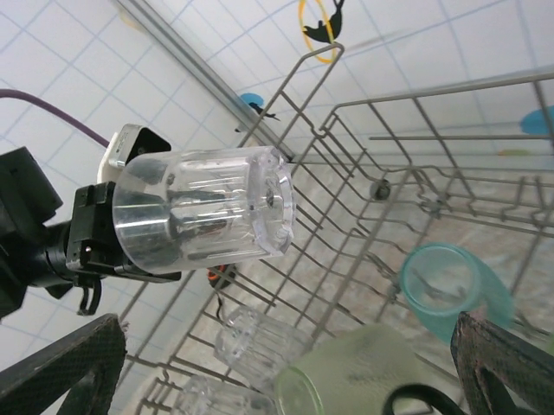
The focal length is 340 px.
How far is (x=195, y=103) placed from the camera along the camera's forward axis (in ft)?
2.370

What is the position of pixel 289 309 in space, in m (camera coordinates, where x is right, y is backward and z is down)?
(0.014, -0.522, 0.156)

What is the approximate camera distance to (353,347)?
289 millimetres

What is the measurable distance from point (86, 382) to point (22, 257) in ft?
0.853

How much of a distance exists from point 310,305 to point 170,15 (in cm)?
56.8

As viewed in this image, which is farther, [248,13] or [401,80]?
[248,13]

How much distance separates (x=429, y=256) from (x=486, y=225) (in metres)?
0.190

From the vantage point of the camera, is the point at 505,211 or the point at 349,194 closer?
the point at 505,211

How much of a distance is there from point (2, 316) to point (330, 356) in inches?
10.58

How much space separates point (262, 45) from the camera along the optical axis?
546 millimetres

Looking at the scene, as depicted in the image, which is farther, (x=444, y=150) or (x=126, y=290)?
(x=126, y=290)

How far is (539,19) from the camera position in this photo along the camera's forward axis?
0.980ft

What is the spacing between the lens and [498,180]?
0.408 meters

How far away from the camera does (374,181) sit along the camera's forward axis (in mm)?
543

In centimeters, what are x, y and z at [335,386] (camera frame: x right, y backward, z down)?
(4.2, -25.6, 13.6)

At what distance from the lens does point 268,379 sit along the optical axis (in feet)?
1.180

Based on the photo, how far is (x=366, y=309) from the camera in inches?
16.99

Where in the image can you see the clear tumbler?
[203,217]
